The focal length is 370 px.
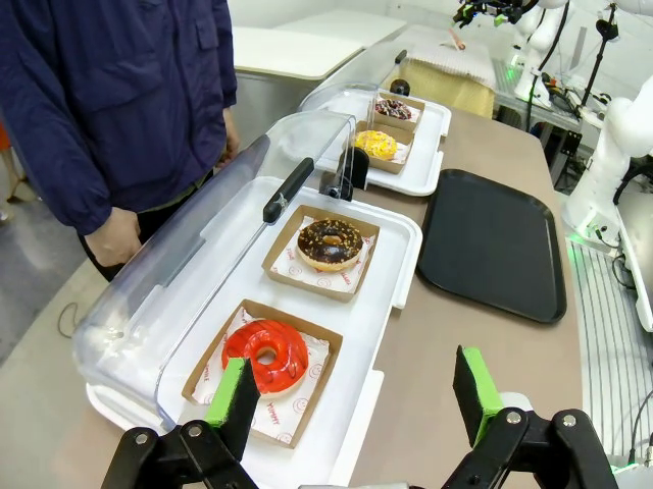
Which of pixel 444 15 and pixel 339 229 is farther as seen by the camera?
pixel 444 15

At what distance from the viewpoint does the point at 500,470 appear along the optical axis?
70 millimetres

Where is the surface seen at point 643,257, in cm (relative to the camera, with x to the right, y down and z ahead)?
(87.6, 2.0, 75.2)

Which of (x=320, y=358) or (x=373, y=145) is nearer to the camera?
(x=320, y=358)

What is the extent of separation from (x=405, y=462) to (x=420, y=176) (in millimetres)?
532

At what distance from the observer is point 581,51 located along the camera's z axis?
1.911 meters

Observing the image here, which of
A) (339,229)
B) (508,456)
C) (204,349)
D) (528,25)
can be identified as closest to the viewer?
(508,456)

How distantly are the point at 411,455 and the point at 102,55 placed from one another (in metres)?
0.645

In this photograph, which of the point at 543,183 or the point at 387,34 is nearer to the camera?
the point at 543,183

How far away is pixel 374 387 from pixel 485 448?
0.322 m

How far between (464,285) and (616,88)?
2824mm

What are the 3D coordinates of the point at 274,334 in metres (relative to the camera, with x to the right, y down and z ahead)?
(-0.057, 0.093, 0.398)

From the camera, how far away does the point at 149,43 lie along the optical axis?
0.439 metres

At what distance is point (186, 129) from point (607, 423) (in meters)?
0.958

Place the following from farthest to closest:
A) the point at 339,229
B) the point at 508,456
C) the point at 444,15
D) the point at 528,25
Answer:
the point at 444,15, the point at 528,25, the point at 339,229, the point at 508,456

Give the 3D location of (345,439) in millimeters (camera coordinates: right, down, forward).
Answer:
(19, 194, 344)

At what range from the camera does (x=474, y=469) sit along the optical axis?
7.2cm

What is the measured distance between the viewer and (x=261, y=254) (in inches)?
21.09

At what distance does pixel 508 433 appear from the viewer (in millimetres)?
82

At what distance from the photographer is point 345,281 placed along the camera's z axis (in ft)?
1.671

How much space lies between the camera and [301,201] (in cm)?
61.3

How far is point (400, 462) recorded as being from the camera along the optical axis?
0.348 meters

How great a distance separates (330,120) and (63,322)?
4.570 feet
